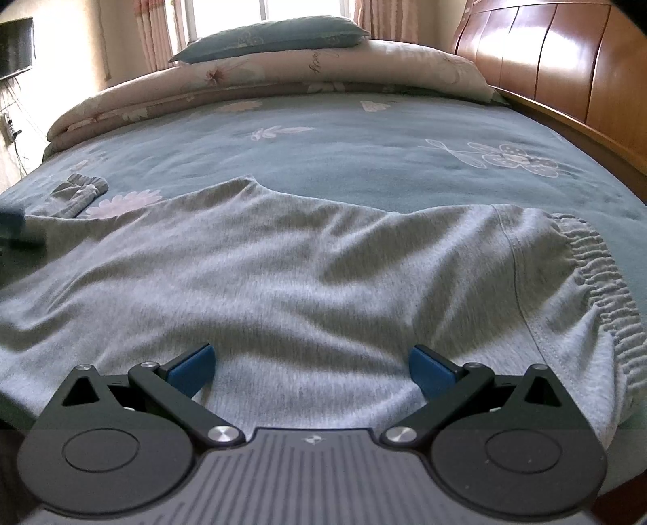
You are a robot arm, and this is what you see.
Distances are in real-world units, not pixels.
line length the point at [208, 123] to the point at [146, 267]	0.540m
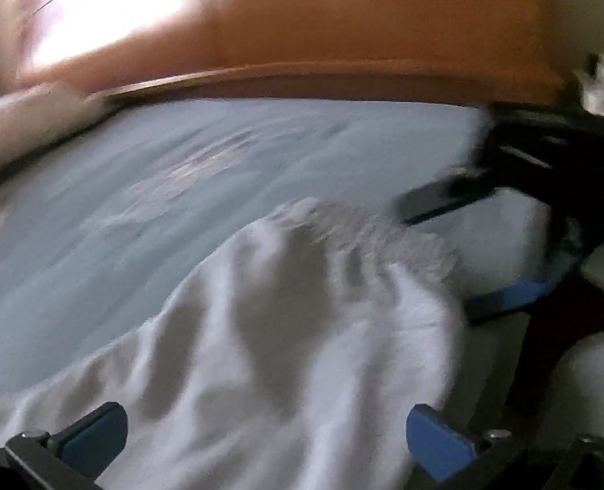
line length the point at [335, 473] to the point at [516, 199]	0.307m
